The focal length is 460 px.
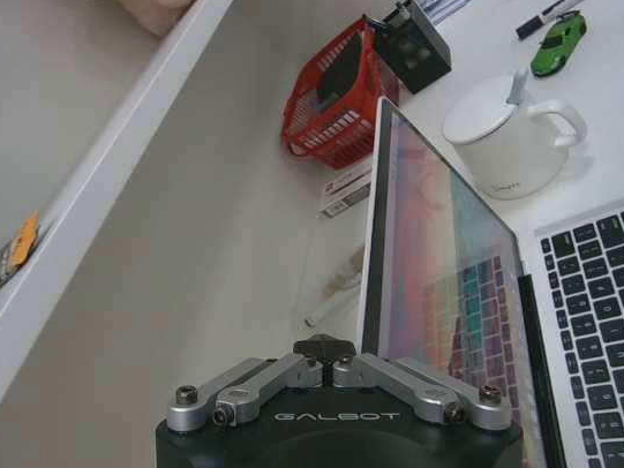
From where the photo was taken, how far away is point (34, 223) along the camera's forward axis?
0.237 metres

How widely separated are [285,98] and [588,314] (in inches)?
25.04

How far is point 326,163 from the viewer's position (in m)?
0.779

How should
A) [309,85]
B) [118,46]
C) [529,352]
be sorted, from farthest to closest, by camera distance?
1. [309,85]
2. [118,46]
3. [529,352]

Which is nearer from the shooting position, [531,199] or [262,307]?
[531,199]

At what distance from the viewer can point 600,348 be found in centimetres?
33.5

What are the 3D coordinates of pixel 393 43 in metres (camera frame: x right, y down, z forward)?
(0.124, -0.290, 0.697)

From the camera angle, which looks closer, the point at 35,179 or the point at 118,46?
the point at 35,179

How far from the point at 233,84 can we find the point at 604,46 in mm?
512

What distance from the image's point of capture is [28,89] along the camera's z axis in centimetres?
48.4

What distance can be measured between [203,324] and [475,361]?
1.123 ft

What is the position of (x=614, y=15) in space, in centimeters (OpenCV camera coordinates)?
(34.7, -25.1, 53.3)

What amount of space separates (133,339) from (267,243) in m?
0.251

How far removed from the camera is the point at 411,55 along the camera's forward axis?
70.7 cm

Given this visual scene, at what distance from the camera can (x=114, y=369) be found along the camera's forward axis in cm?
44.2

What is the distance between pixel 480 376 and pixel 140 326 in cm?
34.9

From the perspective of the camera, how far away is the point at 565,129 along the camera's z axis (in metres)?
0.487

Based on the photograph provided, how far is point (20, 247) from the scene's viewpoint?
233 millimetres

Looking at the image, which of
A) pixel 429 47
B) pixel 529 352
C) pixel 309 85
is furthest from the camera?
pixel 309 85

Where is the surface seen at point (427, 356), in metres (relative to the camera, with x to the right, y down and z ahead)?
(0.063, 0.067, 0.248)

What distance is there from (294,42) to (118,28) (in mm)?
356

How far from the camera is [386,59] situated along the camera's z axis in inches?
28.29

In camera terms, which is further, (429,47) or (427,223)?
(429,47)
